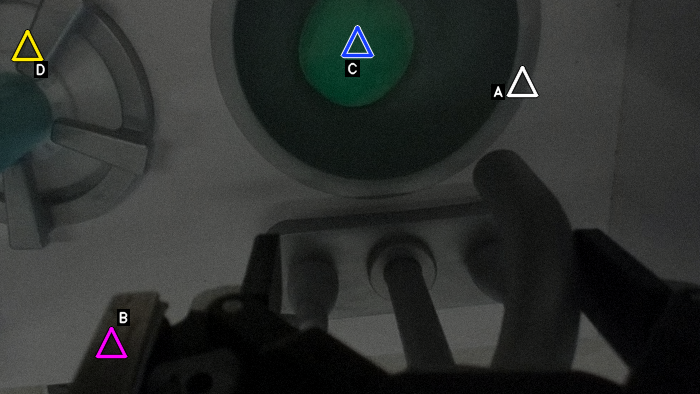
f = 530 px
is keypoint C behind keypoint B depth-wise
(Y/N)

Y

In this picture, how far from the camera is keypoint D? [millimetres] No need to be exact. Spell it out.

two hundred sixty-two millimetres

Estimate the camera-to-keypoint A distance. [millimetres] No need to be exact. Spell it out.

two hundred seventy-eight millimetres

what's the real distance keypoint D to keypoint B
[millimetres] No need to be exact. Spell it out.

two hundred twenty-seven millimetres

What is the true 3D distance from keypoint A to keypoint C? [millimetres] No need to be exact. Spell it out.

ninety millimetres

